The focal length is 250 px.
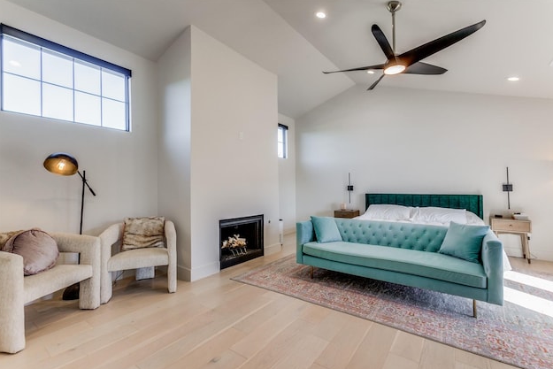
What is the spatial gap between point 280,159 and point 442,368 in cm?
536

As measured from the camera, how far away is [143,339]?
210cm

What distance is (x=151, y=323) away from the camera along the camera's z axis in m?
2.35

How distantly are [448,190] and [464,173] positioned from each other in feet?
1.40

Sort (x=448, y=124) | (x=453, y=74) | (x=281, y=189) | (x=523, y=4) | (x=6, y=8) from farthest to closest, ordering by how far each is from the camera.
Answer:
(x=281, y=189)
(x=448, y=124)
(x=453, y=74)
(x=6, y=8)
(x=523, y=4)

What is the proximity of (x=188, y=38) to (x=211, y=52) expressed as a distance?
1.13 ft

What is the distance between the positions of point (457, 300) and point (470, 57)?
3.08 meters

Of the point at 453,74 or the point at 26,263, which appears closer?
the point at 26,263

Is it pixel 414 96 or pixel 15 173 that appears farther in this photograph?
pixel 414 96

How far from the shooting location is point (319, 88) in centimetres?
578

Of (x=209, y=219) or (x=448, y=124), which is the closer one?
(x=209, y=219)

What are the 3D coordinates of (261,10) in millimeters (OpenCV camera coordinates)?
(-200, -2339, 3388)

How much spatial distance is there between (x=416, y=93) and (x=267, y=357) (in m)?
5.63

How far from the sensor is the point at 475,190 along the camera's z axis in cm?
475

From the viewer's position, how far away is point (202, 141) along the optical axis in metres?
3.55

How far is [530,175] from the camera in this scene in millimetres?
4308

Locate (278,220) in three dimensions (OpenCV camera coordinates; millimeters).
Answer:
(37, 716, 4978)

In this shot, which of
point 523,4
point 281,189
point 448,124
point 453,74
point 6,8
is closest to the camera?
point 523,4

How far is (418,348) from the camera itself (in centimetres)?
196

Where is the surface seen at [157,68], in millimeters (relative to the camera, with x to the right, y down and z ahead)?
(-1885, -1831, 3993)

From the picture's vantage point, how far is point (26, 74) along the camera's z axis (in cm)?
285

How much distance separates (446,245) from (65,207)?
4521mm

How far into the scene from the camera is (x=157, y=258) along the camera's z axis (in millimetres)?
2982
